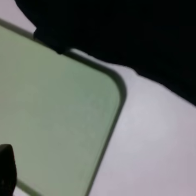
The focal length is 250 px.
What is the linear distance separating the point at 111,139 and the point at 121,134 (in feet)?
0.065

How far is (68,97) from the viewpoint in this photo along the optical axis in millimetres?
379

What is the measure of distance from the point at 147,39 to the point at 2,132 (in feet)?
1.007

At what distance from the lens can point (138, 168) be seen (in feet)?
1.170

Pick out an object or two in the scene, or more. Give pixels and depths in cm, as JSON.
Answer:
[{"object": "shirt", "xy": [133, 33], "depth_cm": 30.7}]

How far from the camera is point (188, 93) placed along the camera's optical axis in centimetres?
29.7

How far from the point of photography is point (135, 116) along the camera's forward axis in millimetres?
342

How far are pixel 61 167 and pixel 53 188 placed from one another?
0.045 meters

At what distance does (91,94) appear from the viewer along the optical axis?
36.1cm

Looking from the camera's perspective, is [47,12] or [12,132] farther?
[12,132]

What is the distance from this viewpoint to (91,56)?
348mm

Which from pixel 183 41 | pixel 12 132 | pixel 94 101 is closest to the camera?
pixel 183 41

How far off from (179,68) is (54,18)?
0.581ft

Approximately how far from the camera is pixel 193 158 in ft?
1.052

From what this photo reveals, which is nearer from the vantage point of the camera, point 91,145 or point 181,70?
point 181,70

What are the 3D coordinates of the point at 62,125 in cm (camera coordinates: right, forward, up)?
(-5.6, 39.4, -4.3)

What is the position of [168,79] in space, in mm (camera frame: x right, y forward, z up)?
(85, 300, 23)

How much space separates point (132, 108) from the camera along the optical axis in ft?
1.119
